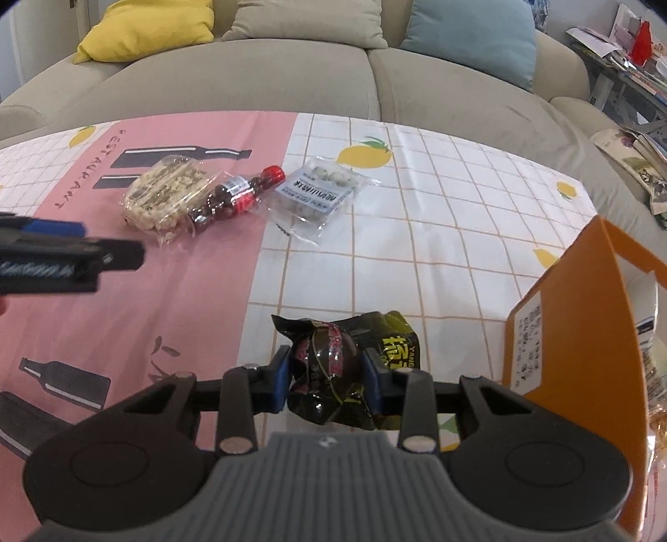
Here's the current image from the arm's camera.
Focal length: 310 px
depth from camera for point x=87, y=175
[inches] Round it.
11 in
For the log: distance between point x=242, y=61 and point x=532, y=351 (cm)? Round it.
66 cm
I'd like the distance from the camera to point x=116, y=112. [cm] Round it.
39 cm
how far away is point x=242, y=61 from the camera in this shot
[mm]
498 mm
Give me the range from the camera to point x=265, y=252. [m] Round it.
0.23 m
